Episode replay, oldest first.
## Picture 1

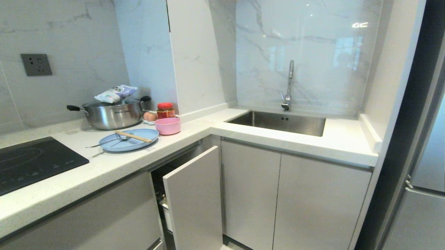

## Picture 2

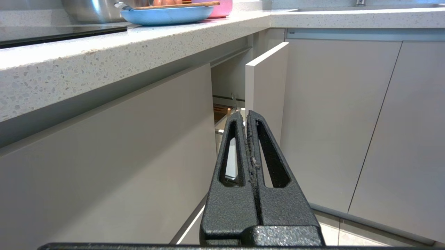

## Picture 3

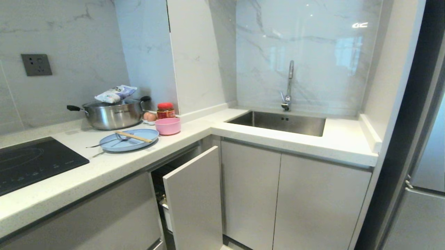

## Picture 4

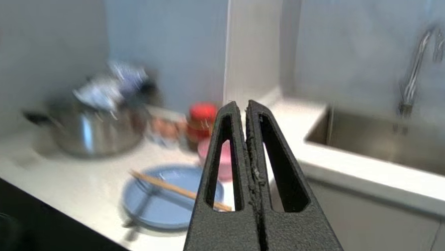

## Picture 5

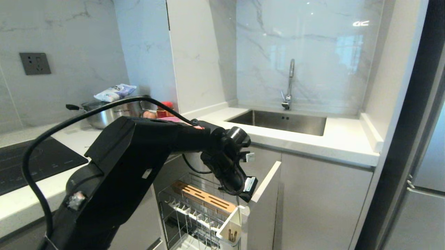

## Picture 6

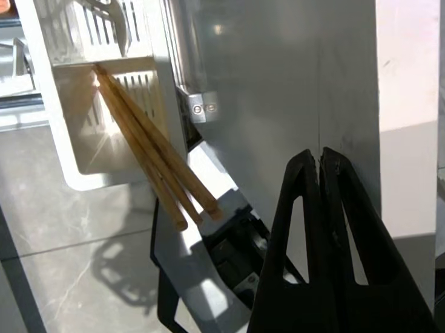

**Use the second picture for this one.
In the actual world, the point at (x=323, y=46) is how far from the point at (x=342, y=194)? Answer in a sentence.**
The straight-line distance between the point at (x=323, y=46) and the point at (x=342, y=194) is 0.586 meters.

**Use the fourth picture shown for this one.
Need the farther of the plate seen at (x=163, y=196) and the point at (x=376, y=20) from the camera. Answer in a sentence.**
Between the plate seen at (x=163, y=196) and the point at (x=376, y=20), the one lying at greater depth is the point at (x=376, y=20).

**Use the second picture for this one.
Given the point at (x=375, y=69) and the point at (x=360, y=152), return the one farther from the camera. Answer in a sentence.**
Between the point at (x=375, y=69) and the point at (x=360, y=152), the object deeper in the scene is the point at (x=360, y=152).

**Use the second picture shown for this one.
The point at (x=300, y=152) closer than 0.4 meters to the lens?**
No.

